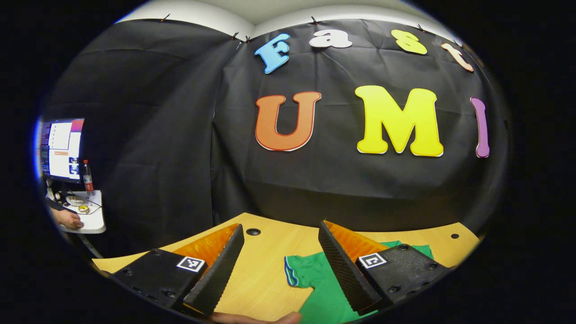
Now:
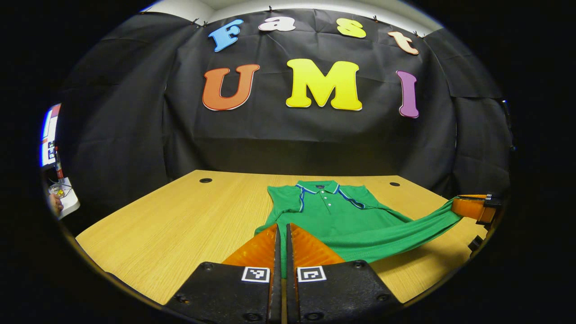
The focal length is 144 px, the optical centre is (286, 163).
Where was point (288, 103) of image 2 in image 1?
[359, 148]
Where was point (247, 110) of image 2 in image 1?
[309, 154]
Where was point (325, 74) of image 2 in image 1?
[402, 108]
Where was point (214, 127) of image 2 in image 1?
[269, 170]
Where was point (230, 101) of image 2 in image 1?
[289, 140]
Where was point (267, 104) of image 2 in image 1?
[334, 147]
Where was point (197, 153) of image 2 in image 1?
[249, 196]
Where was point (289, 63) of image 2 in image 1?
[357, 91]
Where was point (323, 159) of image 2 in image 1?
[394, 218]
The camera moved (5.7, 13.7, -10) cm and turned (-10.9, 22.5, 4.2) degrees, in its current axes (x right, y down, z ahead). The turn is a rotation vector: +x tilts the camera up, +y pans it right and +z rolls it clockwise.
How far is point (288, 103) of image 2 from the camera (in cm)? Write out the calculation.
Same point in image 1: (359, 148)
Lens distortion: too large to triangulate
Depth by eye ~ 58.5 cm
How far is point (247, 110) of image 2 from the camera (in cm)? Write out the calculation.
Same point in image 1: (309, 154)
Lens distortion: too large to triangulate
Depth by eye ~ 60.0 cm
